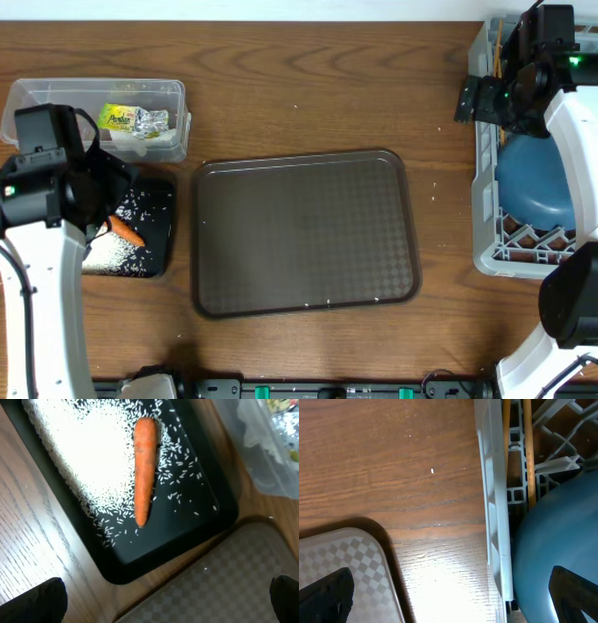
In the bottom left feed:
Measured at the fingertips, my distance to the black tray at <172, 544> is 20.8 centimetres.
Expressed in the hand's own frame, the displacement to the orange carrot at <144, 468> is 2.7 centimetres to the left, 0.0 centimetres up and 18.9 centimetres forward.
